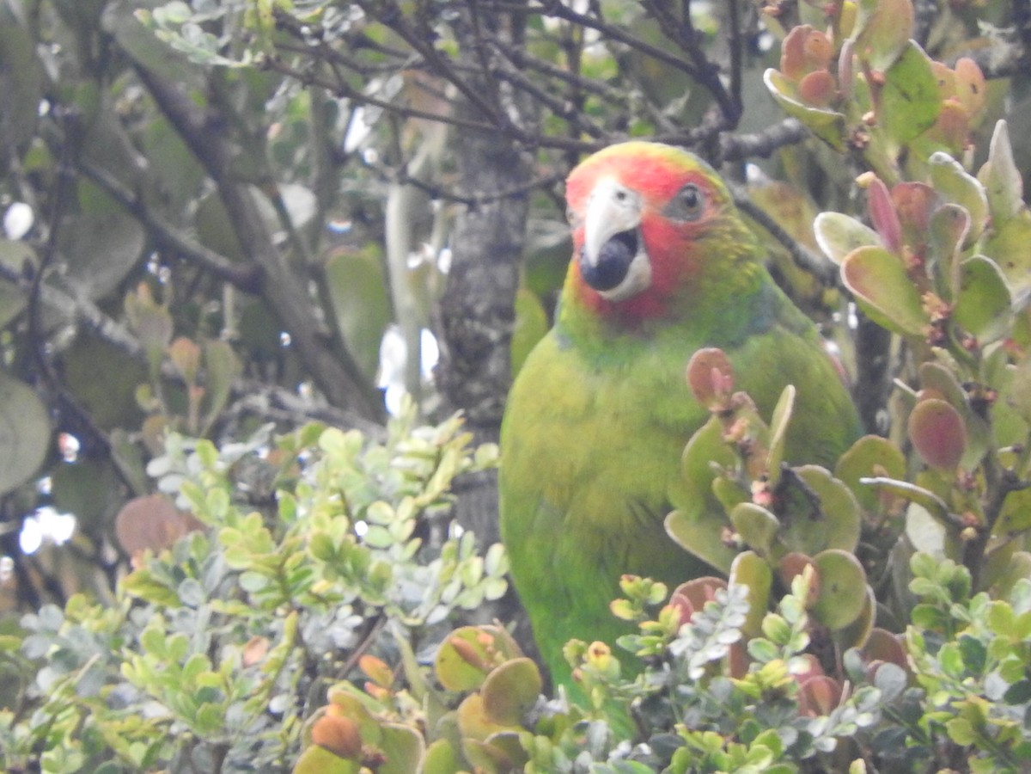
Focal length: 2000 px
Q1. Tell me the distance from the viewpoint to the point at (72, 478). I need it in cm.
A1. approximately 57.7 centimeters

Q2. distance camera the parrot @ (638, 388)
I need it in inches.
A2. approximately 19.8 inches

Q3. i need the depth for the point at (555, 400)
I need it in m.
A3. approximately 0.514 meters

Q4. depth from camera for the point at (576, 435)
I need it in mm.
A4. approximately 505 millimeters

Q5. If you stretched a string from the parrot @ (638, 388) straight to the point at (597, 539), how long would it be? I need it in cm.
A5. approximately 4.0 centimeters

